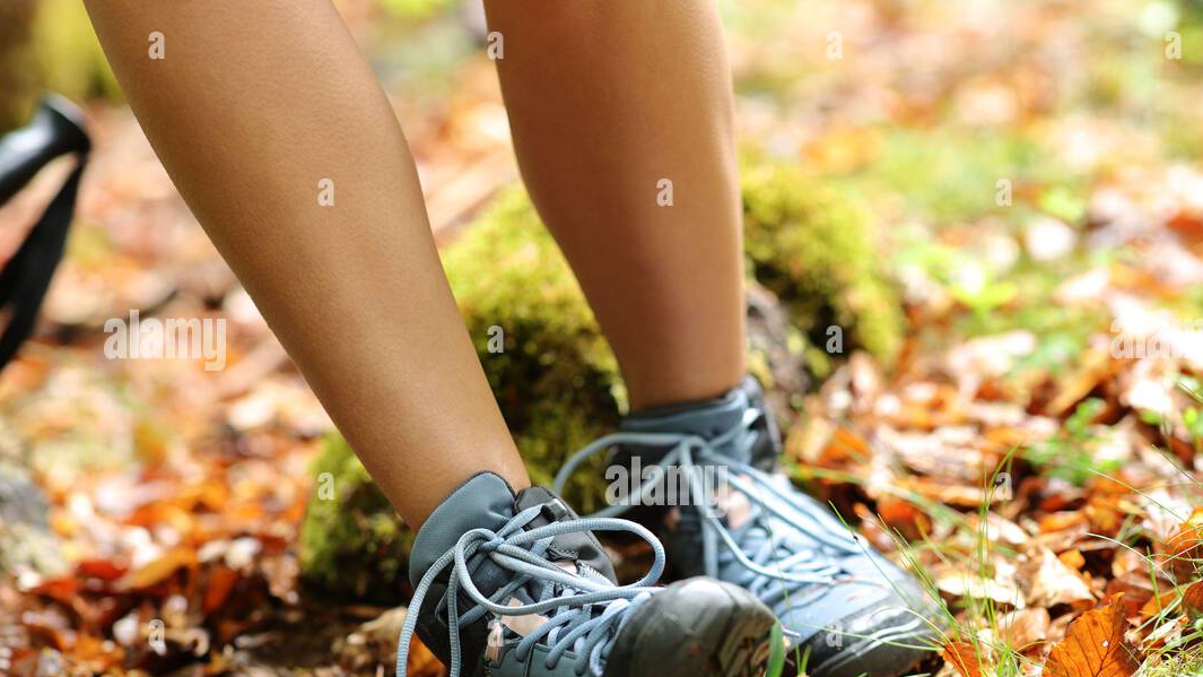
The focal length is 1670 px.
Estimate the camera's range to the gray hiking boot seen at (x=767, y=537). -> 42.4 inches.
